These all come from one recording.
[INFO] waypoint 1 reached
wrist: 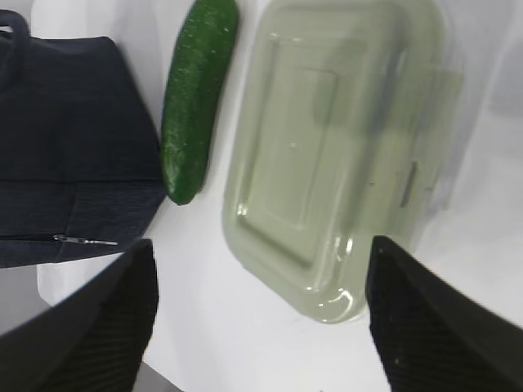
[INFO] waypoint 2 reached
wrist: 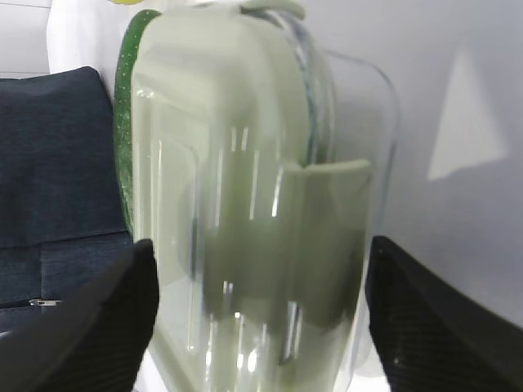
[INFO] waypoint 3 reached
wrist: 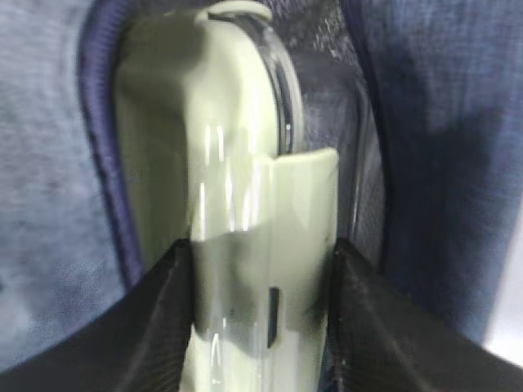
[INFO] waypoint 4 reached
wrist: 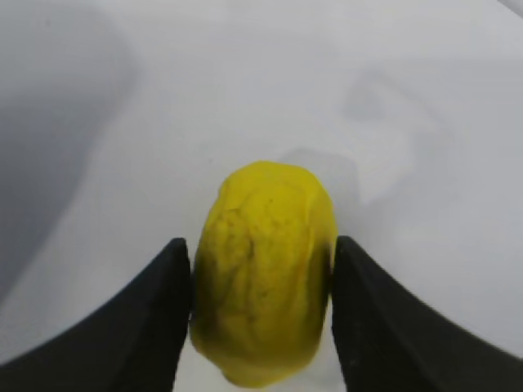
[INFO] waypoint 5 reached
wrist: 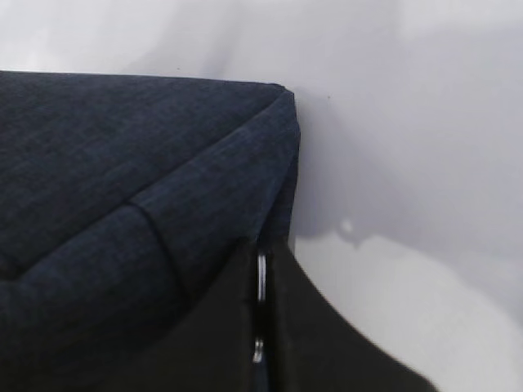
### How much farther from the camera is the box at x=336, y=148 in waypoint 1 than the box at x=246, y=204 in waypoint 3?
72 mm.

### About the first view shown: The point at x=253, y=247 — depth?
~206 mm.

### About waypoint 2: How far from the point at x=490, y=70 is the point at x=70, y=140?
~351 mm.

